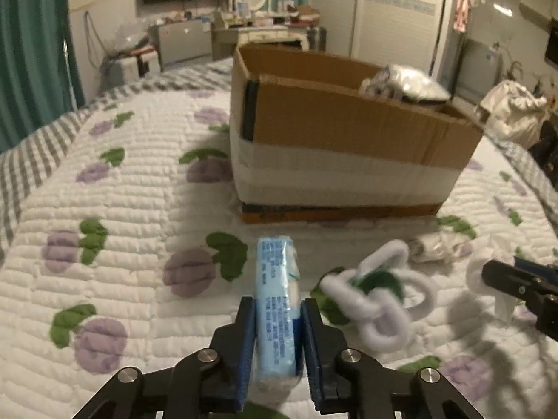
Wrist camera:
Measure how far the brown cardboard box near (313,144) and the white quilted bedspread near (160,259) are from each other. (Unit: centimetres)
14.1 centimeters

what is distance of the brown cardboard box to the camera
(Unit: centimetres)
15.5 centimeters

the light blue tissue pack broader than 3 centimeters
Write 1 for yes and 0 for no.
0

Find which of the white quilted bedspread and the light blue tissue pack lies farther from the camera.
the white quilted bedspread

